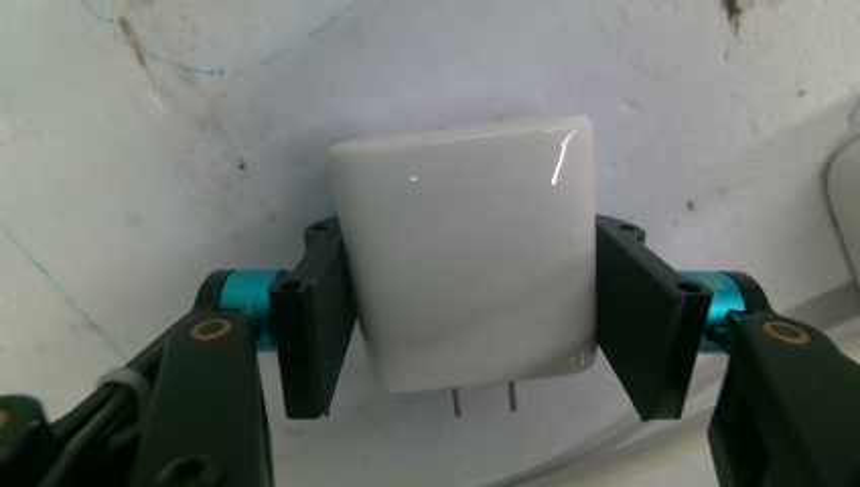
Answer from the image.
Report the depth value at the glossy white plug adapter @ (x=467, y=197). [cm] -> 7 centimeters from the camera.
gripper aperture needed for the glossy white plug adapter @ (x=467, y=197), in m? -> Close to 0.04 meters.
